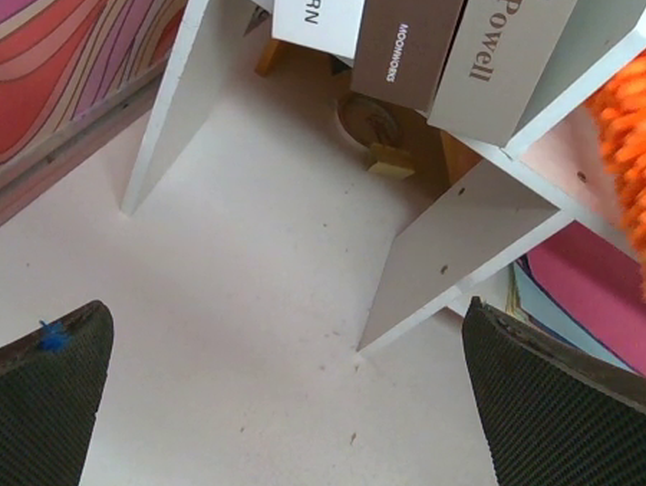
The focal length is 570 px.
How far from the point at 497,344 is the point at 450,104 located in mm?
183

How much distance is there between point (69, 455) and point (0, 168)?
17.68 inches

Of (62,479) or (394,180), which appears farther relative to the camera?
(394,180)

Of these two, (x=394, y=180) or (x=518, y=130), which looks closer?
(x=518, y=130)

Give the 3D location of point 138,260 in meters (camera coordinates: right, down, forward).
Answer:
(-0.152, 0.015, 0.458)

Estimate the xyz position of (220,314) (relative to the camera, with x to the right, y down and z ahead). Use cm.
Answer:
(-8.6, 5.9, 46.9)

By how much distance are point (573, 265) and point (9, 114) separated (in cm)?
49.1

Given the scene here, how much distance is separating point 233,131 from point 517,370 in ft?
1.654

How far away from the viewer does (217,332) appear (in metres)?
0.459

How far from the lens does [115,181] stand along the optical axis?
1.594 feet

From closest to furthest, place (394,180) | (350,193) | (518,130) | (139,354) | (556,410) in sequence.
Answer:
(556,410) < (518,130) < (139,354) < (350,193) < (394,180)

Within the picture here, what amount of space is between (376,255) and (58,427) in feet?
1.607

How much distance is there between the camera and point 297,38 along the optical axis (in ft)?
0.878

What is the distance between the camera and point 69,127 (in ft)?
1.781

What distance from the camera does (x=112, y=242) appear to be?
0.455 m

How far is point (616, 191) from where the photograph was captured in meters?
0.325

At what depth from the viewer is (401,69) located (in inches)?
10.47

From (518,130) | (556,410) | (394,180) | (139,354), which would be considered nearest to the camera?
(556,410)

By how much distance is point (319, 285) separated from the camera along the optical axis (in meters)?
0.533

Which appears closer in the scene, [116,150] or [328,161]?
[116,150]

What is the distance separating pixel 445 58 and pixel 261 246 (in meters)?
0.298

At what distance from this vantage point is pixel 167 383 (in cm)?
41.8

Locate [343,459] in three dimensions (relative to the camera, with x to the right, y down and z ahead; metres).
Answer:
(0.016, 0.174, 0.454)
